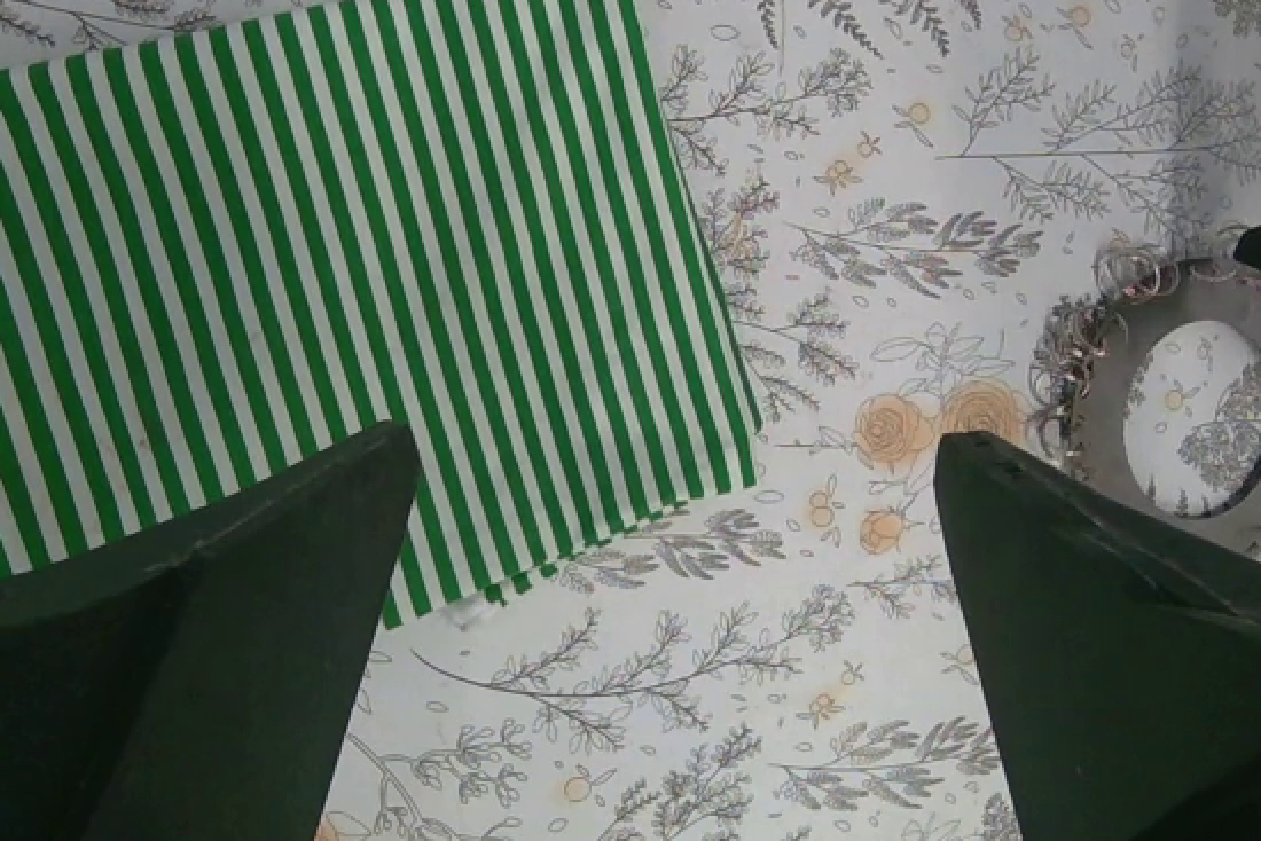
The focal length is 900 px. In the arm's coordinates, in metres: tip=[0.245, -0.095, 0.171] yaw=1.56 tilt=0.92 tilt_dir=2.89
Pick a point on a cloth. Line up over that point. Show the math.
Cloth: pixel (253, 241)
Going straight down, the gripper lands at: (539, 394)
Gap right in the picture ≈ -0.087 m
Gap up in the picture ≈ 0.047 m
Picture right, in the arm's axes = (cos(yaw), sin(yaw)) = (cos(1.56), sin(1.56)) = (0.011, 1.000)
Picture up, in the arm's axes = (-sin(yaw), cos(yaw)) = (-1.000, 0.011)
Move = gap right × picture right + gap up × picture up = -0.087 × (0.011, 1.000) + 0.047 × (-1.000, 0.011) = (-0.048, -0.086) m
New position = tip + move = (0.245, -0.095) + (-0.048, -0.086) = (0.197, -0.181) m
Distance to move = √((-0.048)² + (-0.086)²) = 0.098 m
Already lined up (within 0.02 m)? 0.098 ≥ 0.02, so no
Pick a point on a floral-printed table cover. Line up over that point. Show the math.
Floral-printed table cover: pixel (987, 24)
Going straight down, the gripper lands at: (539, 394)
Gap right in the picture ≈ 0.176 m
Gap up in the picture ≈ 0.144 m
Picture right, in the arm's axes = (cos(yaw), sin(yaw)) = (cos(1.56), sin(1.56)) = (0.011, 1.000)
Picture up, in the arm's axes = (-sin(yaw), cos(yaw)) = (-1.000, 0.011)
Move = gap right × picture right + gap up × picture up = 0.176 × (0.011, 1.000) + 0.144 × (-1.000, 0.011) = (-0.142, 0.178) m
New position = tip + move = (0.245, -0.095) + (-0.142, 0.178) = (0.103, 0.083) m
Distance to move = √((-0.142)² + 0.178²) = 0.228 m
Already lined up (within 0.02 m)? 0.228 ≥ 0.02, so no
